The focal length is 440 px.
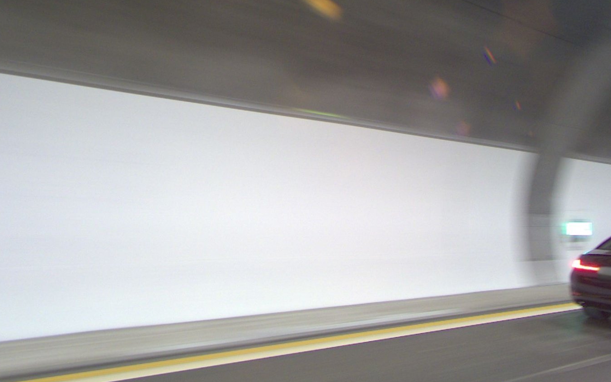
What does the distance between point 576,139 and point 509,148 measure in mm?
2463

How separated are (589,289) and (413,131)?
4167mm

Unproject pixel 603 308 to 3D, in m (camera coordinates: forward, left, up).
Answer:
(5.05, -3.36, -1.28)

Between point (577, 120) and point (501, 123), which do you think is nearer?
point (501, 123)

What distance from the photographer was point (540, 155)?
35.2 ft

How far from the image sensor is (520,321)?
6.52 m

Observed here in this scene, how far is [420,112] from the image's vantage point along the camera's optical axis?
27.7 ft

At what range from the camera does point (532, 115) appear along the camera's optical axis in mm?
9948

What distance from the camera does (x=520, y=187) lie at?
10613mm

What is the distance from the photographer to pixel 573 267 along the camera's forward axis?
213 inches

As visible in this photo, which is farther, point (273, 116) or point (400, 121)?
point (400, 121)

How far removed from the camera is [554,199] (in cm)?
1130

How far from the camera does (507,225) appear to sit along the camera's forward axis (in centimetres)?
1041

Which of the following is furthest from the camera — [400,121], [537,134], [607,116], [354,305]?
[607,116]

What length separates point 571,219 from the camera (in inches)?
462

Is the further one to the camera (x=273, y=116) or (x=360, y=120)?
(x=360, y=120)

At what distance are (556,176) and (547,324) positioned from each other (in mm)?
6431

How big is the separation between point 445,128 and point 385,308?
373cm

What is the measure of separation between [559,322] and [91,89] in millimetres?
6609

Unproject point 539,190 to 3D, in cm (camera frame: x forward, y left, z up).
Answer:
(1097, -568, 0)

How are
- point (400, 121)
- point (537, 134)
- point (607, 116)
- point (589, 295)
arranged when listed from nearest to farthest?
1. point (589, 295)
2. point (400, 121)
3. point (537, 134)
4. point (607, 116)

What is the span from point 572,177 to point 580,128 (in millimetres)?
1242

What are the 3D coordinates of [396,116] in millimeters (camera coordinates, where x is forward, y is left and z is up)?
(8165, -1641, 1279)
